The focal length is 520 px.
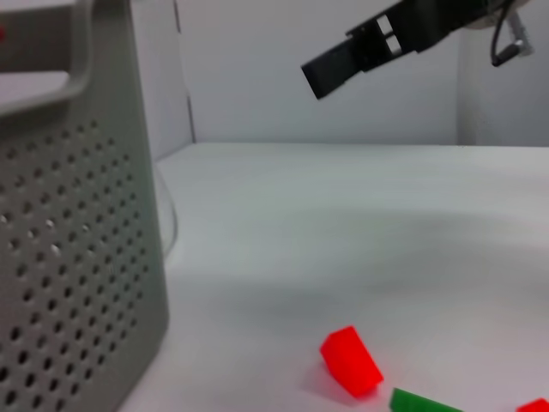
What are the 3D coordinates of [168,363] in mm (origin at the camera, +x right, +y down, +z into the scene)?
(-58, 89, 303)

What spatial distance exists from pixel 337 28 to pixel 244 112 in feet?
0.60

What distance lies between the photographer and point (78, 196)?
0.23m

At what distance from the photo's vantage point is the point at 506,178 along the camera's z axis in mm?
562

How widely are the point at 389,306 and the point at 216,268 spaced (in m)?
0.14

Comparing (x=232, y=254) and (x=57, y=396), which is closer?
(x=57, y=396)

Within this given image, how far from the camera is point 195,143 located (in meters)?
0.83

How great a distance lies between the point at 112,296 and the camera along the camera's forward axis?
0.826 feet

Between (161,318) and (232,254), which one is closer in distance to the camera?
(161,318)

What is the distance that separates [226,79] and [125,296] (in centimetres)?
58.6

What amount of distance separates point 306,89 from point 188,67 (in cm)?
18.7

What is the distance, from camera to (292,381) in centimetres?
28.1

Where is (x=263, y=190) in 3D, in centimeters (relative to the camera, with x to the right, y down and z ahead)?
(-0.6, -2.2, 58.8)

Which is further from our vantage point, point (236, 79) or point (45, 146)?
point (236, 79)

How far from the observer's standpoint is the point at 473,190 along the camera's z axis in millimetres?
538

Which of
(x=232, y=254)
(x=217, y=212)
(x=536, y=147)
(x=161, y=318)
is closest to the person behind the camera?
(x=161, y=318)

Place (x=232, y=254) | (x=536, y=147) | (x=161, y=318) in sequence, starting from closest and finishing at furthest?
(x=161, y=318), (x=232, y=254), (x=536, y=147)

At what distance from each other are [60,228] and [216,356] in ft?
0.43

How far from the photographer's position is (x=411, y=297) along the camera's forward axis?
352mm

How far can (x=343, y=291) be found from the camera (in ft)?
1.20

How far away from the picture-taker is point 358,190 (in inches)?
22.08

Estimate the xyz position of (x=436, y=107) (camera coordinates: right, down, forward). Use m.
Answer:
(0.233, -0.142, 0.733)

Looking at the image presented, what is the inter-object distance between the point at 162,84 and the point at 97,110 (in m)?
0.55
